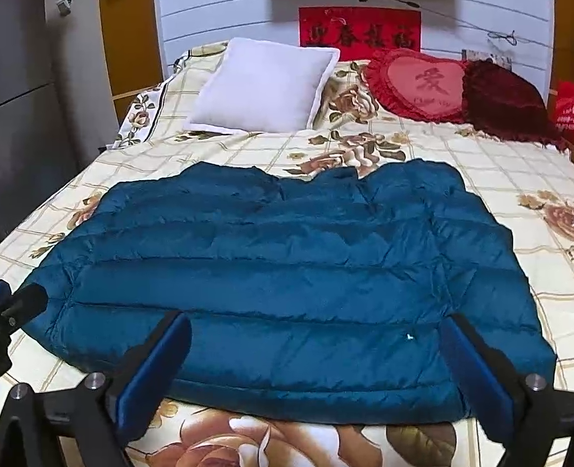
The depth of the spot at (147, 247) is 30 centimeters.
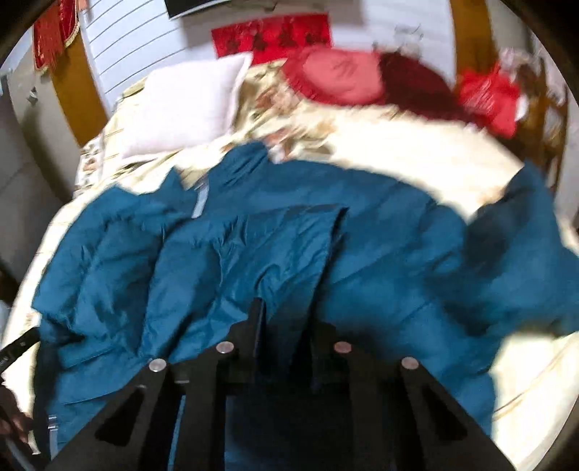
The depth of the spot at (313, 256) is 16 centimeters.
